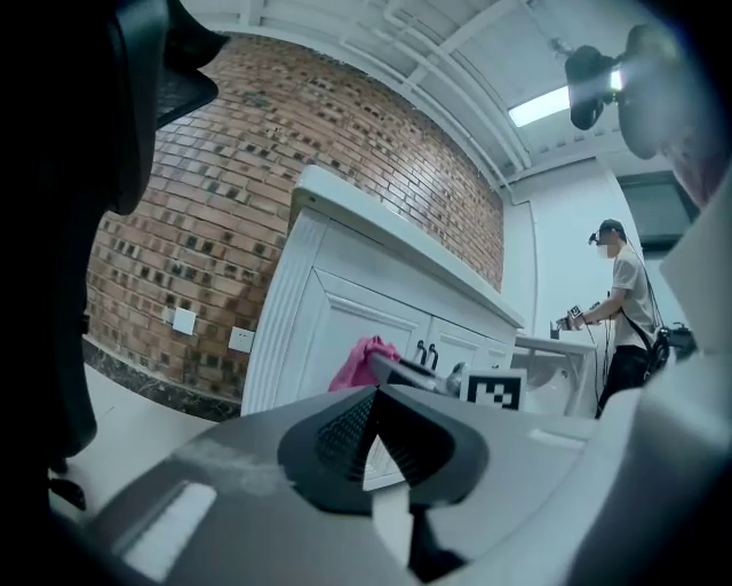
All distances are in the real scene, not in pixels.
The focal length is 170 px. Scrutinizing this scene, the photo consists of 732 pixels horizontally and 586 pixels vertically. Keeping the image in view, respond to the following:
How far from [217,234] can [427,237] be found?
750 millimetres

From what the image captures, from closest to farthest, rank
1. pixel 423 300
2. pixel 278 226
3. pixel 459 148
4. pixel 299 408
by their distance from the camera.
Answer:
pixel 299 408 < pixel 423 300 < pixel 278 226 < pixel 459 148

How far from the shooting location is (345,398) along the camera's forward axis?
0.286 feet

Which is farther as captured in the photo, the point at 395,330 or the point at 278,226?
the point at 278,226

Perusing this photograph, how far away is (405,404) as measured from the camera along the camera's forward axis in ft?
0.26

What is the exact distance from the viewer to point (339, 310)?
29.1 centimetres

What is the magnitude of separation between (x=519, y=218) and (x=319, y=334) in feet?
7.99

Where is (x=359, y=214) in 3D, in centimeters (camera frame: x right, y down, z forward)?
(-1.6, -12.7, 25.9)

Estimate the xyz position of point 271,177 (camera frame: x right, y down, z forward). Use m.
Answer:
(-0.436, -0.518, 0.620)

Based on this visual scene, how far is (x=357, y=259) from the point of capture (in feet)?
1.00

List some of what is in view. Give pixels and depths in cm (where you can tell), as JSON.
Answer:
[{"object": "cloth", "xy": [359, 364], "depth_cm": 23.1}, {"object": "person", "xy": [623, 308]}]

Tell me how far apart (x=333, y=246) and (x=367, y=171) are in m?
0.83

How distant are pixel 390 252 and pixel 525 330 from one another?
1.73 metres

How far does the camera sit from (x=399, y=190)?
94.2 centimetres

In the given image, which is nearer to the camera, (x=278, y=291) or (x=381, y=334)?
(x=278, y=291)

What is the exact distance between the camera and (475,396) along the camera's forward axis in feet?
0.44

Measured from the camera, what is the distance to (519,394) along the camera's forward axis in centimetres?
11.8

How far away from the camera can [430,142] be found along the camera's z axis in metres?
1.12
